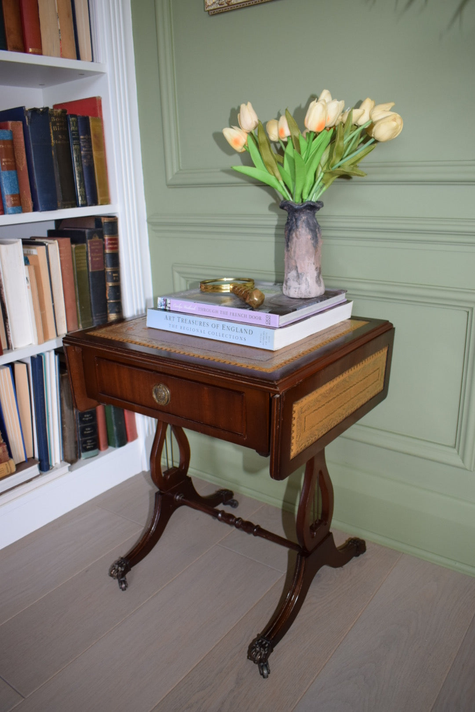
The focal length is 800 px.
Q: In the real world, how long is the mottled pink vase at (302, 251) (metres)?
A: about 0.16 metres
Q: Find the true width of the mottled pink vase at (302, 251). Measure in metres.
A: about 0.06 metres
Q: Ignore everything else; how wide is the wooden side table at (242, 416) (metres)?
A: about 0.58 metres
Q: I'd like to know the distance between the tulip bouquet at (311, 146) and the purple book cover at (243, 312). Measure in metres.
A: about 0.31 metres
Q: what length is the purple book cover
Measure in metres.
A: about 0.31 metres
